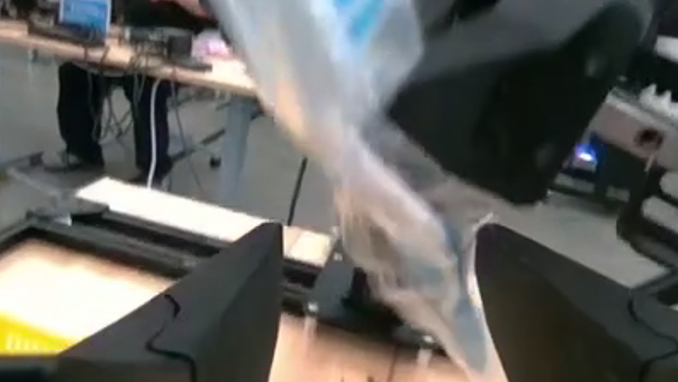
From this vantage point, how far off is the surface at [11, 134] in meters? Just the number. 2.94
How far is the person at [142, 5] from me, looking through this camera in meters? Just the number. 2.17
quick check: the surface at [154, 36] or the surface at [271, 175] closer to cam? surface at [154, 36]
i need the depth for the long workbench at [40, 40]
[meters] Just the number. 1.90
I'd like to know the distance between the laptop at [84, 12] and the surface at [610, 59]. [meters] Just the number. 2.33
